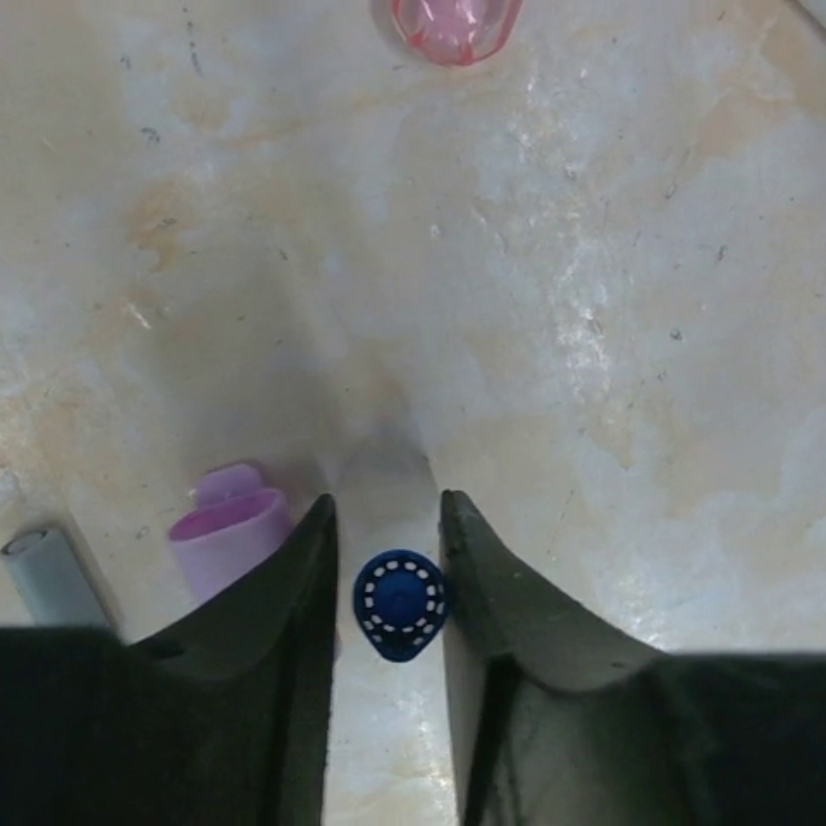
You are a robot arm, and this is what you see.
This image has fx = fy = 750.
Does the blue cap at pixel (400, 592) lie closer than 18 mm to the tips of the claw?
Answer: No.
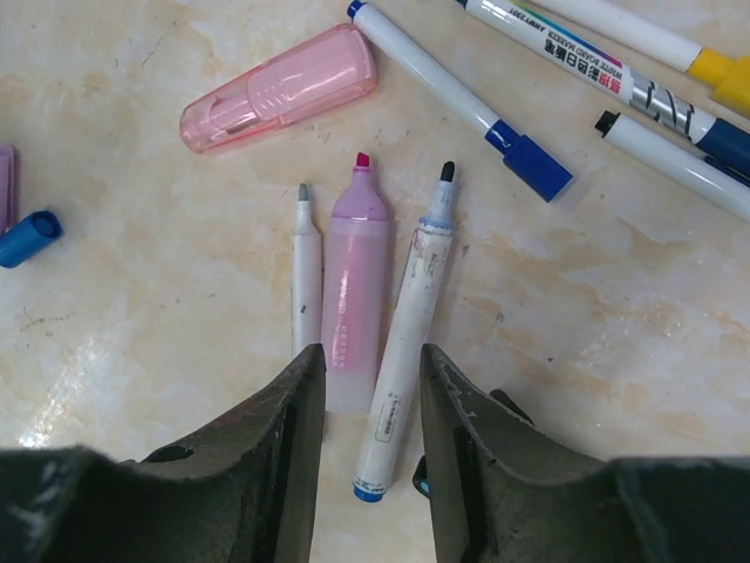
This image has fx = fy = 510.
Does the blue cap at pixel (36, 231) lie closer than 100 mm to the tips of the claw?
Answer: No.
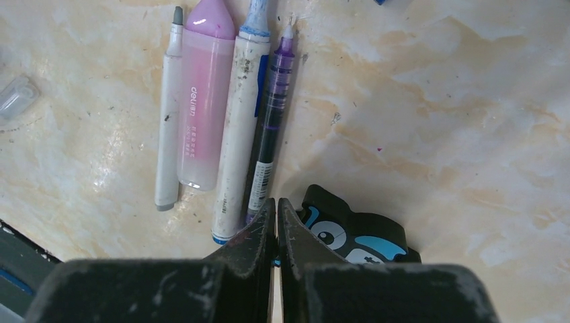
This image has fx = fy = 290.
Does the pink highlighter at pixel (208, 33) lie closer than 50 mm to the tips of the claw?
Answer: No.
